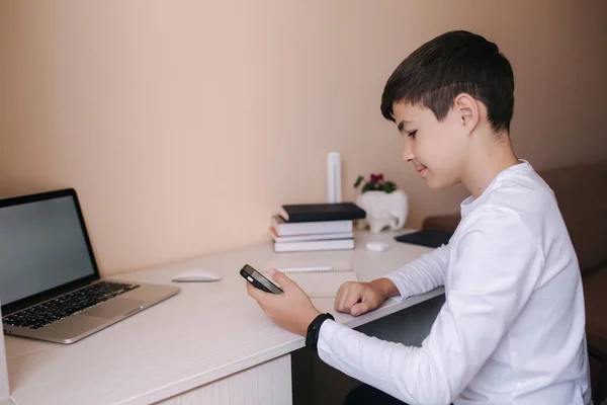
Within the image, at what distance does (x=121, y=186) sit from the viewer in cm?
133

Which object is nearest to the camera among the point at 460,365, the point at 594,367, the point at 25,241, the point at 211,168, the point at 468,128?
the point at 460,365

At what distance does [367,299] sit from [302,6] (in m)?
0.93

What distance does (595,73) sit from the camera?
290 cm

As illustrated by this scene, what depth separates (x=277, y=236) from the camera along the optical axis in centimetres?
152

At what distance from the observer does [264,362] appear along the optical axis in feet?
3.02

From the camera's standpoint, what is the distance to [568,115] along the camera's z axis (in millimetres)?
2742

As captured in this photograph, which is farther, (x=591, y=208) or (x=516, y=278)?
(x=591, y=208)

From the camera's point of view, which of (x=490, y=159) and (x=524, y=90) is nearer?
(x=490, y=159)

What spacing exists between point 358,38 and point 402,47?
20cm

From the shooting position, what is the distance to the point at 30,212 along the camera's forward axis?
112cm

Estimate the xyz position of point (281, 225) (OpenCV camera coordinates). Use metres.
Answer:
(-0.06, 0.06, 1.50)

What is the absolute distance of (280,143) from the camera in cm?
162

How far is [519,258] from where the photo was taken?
0.77 meters

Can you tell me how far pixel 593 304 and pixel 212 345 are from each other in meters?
1.45

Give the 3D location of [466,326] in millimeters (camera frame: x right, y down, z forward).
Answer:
(223, 169, 756)

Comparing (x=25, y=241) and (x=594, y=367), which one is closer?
(x=25, y=241)

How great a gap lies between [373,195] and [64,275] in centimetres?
92

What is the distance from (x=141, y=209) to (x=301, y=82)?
60cm

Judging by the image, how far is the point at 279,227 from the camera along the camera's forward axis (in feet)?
4.93

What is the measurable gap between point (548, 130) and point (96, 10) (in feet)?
7.01

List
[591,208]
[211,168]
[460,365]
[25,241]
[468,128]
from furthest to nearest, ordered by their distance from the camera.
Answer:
1. [591,208]
2. [211,168]
3. [25,241]
4. [468,128]
5. [460,365]

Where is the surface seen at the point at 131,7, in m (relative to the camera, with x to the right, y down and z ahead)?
(-0.40, -0.45, 1.29)
